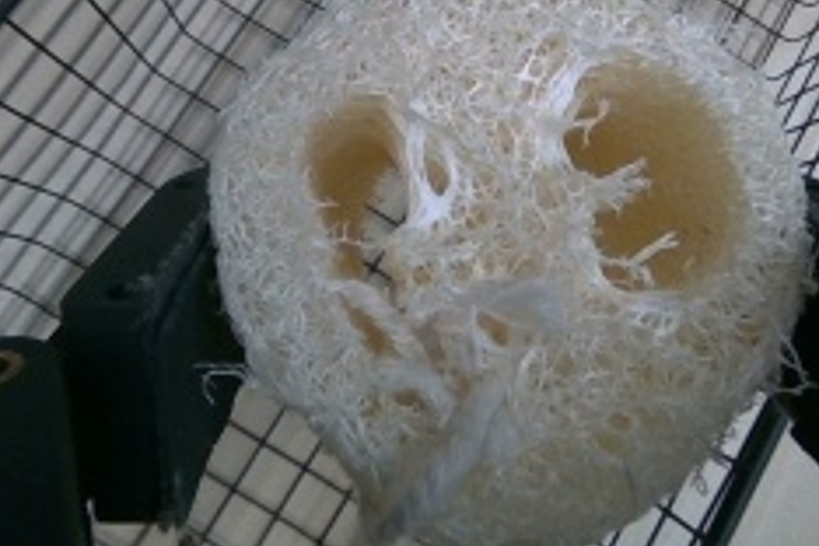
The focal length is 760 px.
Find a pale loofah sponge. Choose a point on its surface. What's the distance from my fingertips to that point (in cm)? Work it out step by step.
Where the fingertips would meet: pixel (488, 215), depth ~ 11.4 cm
Pale loofah sponge: pixel (519, 341), depth ~ 6.0 cm
Ahead = object depth - fingertip depth = 6.0 - 11.4 = -5.4 cm
Right of the fingertips ~ -0.2 cm
Down from the fingertips ~ 0.7 cm
Distance = sqrt(ahead**2 + right**2 + down**2) = sqrt((-5.4)**2 + (-0.2)**2 + 0.7**2) = 5.4 cm
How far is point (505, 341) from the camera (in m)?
0.061
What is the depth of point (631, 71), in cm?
6.9
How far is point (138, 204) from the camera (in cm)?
19.9
